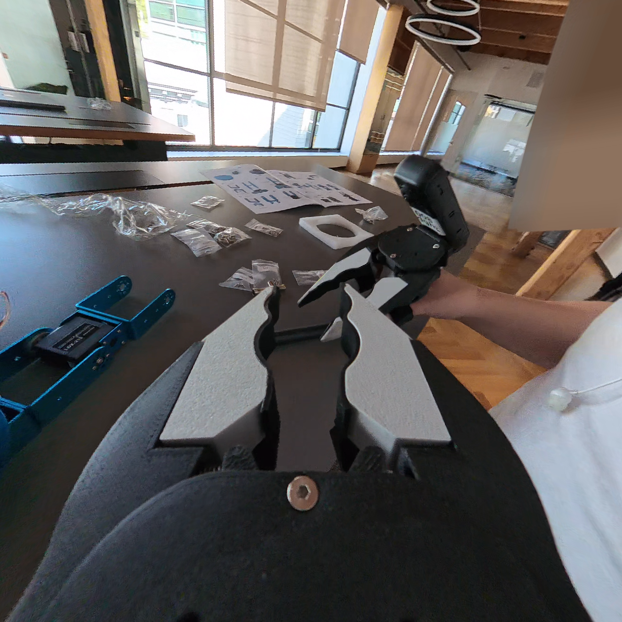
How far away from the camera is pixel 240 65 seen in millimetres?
3525

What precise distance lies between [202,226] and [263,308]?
406 mm

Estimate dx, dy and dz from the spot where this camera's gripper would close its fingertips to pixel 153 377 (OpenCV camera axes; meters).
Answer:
(-0.137, 0.073, 0.076)

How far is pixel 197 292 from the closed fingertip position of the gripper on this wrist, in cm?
22.3

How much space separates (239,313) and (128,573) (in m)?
0.08

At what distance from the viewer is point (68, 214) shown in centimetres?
39.4

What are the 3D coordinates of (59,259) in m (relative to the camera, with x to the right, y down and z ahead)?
(-0.303, -0.062, 0.315)

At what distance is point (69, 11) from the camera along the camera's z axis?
7.135 ft

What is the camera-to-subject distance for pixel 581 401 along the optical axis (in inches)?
7.51

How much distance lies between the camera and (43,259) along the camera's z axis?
1.020 feet

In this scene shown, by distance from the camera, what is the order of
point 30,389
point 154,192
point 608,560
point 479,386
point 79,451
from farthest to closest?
point 479,386
point 154,192
point 30,389
point 79,451
point 608,560

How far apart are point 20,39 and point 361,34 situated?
16.259 feet

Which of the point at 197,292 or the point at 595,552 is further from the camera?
the point at 197,292

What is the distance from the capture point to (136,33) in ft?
8.53

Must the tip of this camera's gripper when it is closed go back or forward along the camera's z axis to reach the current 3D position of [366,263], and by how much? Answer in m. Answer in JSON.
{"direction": "forward", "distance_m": 0.138}

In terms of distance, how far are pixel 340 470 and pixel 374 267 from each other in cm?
21.0

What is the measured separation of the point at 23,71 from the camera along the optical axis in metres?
2.27

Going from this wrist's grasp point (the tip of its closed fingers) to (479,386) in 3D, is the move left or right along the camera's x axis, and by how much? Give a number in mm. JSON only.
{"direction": "right", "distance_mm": 1138}

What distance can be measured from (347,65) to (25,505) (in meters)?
6.88

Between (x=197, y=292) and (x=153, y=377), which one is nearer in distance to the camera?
(x=153, y=377)

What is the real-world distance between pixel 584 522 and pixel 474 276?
357.4cm

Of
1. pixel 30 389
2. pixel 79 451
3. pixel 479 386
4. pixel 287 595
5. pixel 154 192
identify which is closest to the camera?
pixel 287 595

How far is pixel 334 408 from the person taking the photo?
242 millimetres

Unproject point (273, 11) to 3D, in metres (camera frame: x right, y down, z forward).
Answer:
(-0.497, -3.977, 3.469)

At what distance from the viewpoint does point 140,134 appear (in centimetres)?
116.6

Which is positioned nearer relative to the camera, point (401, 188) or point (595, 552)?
point (595, 552)

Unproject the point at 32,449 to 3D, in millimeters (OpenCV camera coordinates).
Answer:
(-185, 92, 173)
